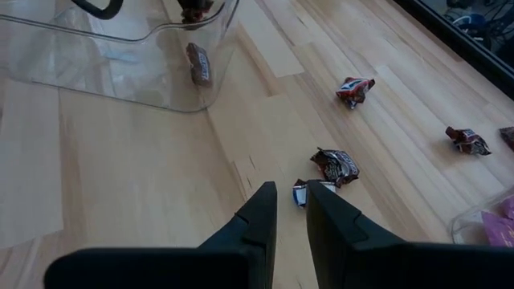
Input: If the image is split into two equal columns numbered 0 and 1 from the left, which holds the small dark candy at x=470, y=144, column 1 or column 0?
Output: Column 1.
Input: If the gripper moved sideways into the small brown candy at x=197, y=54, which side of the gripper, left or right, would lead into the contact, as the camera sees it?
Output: Left.
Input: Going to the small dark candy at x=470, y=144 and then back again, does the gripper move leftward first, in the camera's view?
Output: No.
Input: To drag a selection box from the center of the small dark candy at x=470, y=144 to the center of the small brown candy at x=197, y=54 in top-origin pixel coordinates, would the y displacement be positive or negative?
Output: Negative.
